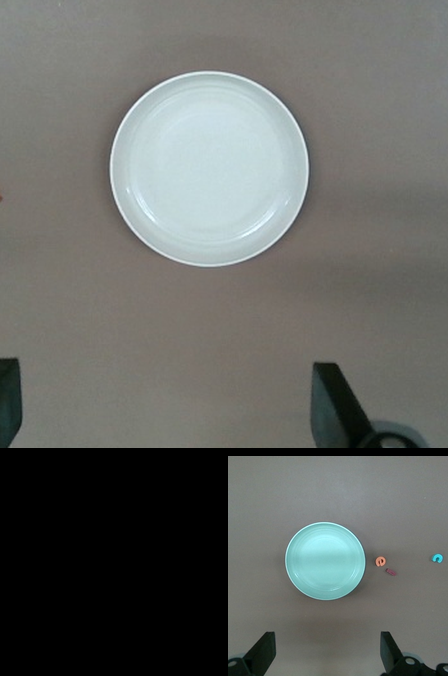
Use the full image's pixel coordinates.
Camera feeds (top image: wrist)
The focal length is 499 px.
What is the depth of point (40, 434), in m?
0.601
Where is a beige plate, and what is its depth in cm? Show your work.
Location: (211, 167)
Edges: (109, 169), (308, 169)
Size in pixels = 308 − 109 = 199 px
Real size ≈ 19.9 cm
Distance from the camera = focal length × real size / size in pixels = 499 × 19.9 / 199 = 49.9 cm
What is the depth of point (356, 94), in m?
0.499
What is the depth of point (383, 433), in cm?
11.1
